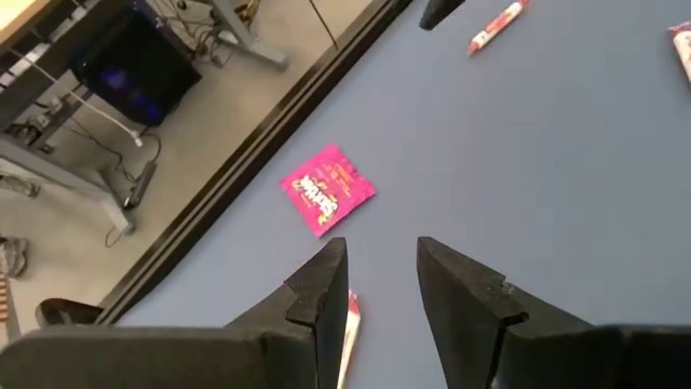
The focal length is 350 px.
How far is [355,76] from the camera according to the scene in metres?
0.432

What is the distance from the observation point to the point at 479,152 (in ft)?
1.046

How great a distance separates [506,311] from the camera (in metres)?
0.062

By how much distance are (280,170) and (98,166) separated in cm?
239.8

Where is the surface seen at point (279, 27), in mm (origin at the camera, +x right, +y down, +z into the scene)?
(-444, -1092, 2236)

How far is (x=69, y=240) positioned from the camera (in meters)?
1.985

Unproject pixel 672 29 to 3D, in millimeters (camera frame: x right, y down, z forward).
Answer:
(281, -146, 301)

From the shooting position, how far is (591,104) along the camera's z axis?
0.987 ft

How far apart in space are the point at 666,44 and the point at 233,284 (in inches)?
17.74

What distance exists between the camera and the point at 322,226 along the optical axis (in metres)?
0.340

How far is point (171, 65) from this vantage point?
7.066ft

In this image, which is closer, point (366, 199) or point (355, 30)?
point (366, 199)

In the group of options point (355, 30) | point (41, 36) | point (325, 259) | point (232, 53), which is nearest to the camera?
point (325, 259)

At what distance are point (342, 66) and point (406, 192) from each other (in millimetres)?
201

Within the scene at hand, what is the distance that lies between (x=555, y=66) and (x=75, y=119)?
120.54 inches

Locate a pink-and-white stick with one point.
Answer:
(349, 331)

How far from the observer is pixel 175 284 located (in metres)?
0.378

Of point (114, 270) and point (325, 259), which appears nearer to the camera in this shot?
point (325, 259)
